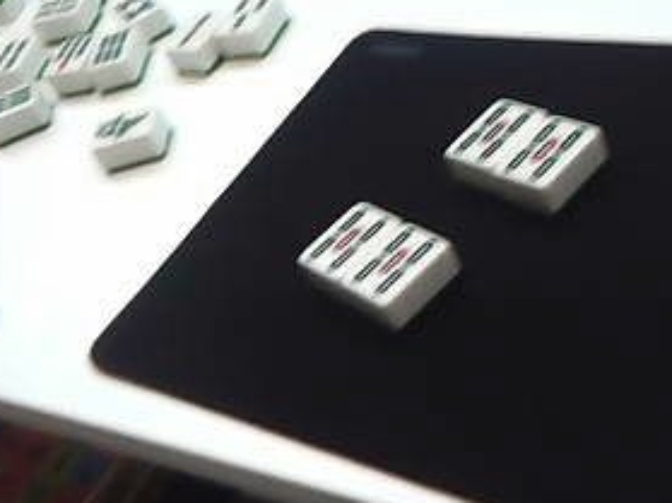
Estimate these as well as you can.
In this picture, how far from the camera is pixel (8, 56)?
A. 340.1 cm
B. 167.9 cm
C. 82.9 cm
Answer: C
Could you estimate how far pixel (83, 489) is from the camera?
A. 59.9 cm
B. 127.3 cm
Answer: B
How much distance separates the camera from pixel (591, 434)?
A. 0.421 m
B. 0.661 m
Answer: A
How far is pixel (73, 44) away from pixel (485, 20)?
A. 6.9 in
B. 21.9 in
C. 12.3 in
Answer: C
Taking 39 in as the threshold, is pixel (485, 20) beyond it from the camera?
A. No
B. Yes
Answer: A
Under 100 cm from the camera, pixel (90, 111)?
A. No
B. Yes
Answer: B
